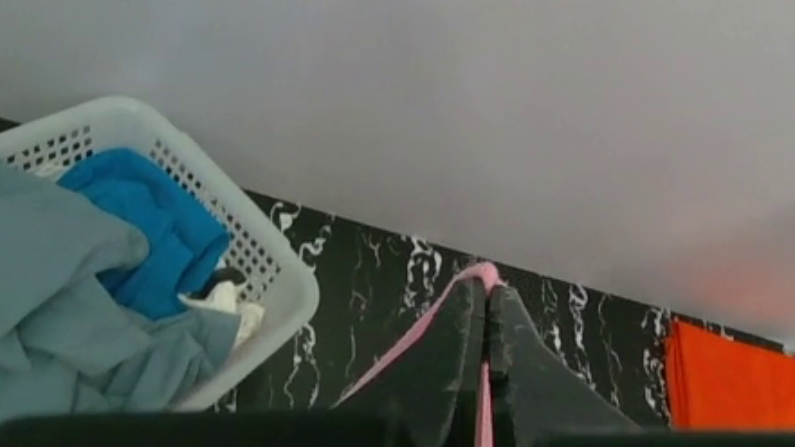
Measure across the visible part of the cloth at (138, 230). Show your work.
Real size ≈ 15.1 cm
Edge pixels: (75, 167), (196, 288)
Size in the image = √((196 - 75)² + (288 - 167)²) = 171 px
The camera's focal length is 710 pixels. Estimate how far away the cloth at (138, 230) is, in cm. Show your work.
Distance from the camera = focal length · real size / size in the image = 710 · 15.1 / 171 = 62.7 cm
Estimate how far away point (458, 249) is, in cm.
84.3
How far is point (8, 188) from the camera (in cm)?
51.4
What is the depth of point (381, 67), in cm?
60.3
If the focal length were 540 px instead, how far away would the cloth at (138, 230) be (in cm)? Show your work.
Distance from the camera = focal length · real size / size in the image = 540 · 15.1 / 171 = 47.7 cm
